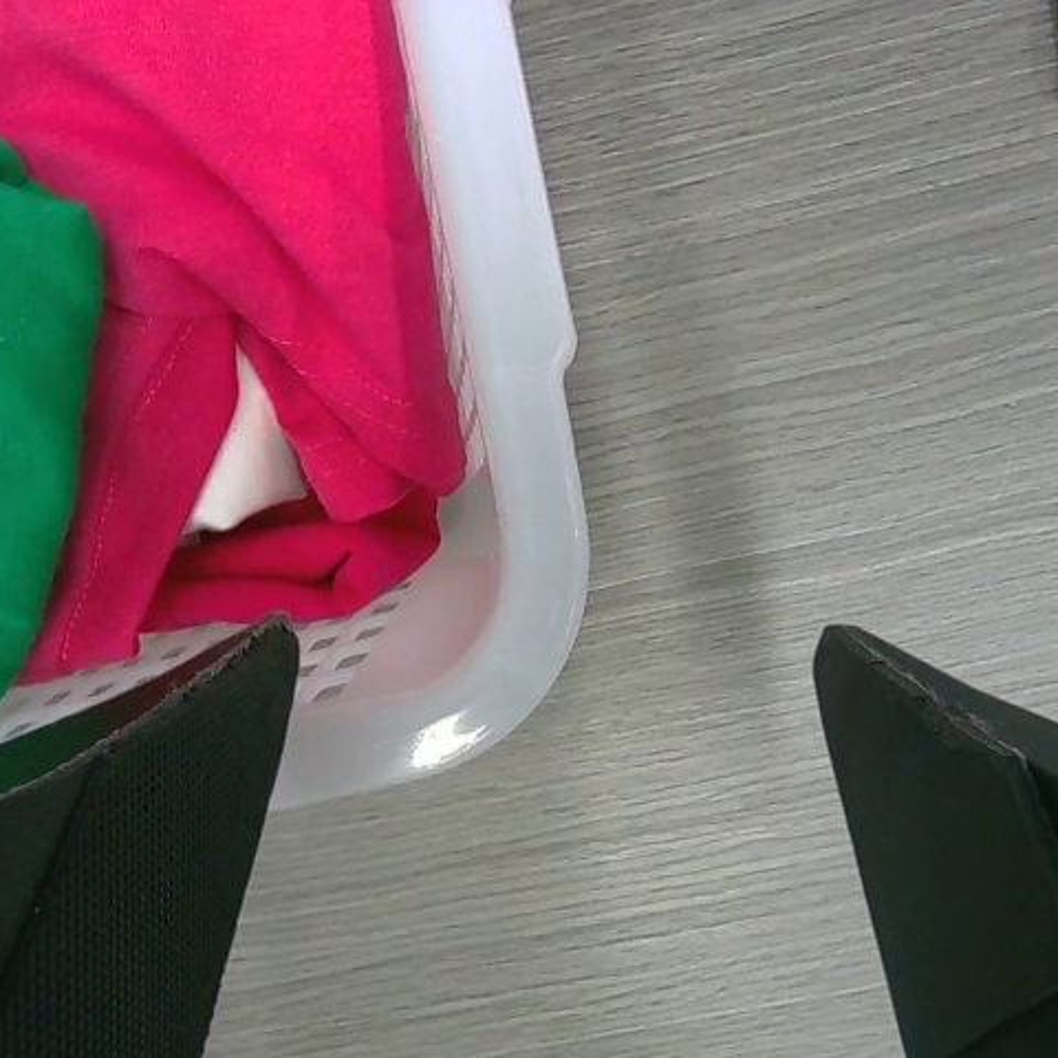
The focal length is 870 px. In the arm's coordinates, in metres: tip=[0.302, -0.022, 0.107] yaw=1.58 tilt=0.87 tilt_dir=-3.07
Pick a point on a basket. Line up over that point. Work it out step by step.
Basket: at (413, 684)
Where the gripper would land: (564, 639)
Offset right in the picture ≈ -0.025 m
Offset up in the picture ≈ -0.007 m
Picture right, in the arm's axes = (cos(yaw), sin(yaw)) = (cos(1.58), sin(1.58)) = (-0.009, 1.000)
Picture up, in the arm's axes = (-sin(yaw), cos(yaw)) = (-1.000, -0.009)
Move = offset right × picture right + offset up × picture up = -0.025 × (-0.009, 1.000) + (-0.007) × (-1.000, -0.009) = (0.007, -0.025) m
Target = tip + move = (0.302, -0.022) + (0.007, -0.025) = (0.309, -0.047) m
Distance to move = √(0.007² + (-0.025)²) = 0.026 m
Lined up already (within 0.02 m)? 0.026 ≥ 0.02, so no
